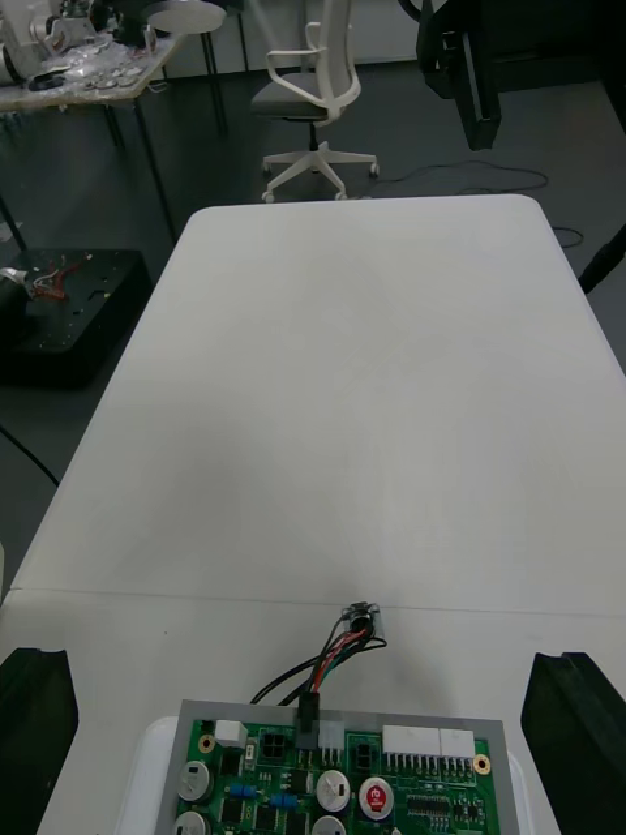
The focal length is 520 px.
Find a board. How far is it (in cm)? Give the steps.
Pixel: (268, 784)
Edge pixels: (212, 777), (494, 792)
Span in the image = √((494 − 212)² + (792 − 777)²) = 282 px
Real span ≈ 15.5 cm
Distance = focal length × real span / span in the image = 520 × 15.5 / 282 = 28.6 cm
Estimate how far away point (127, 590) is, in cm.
52.8
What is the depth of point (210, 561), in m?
0.542
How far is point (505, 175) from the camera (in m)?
2.814
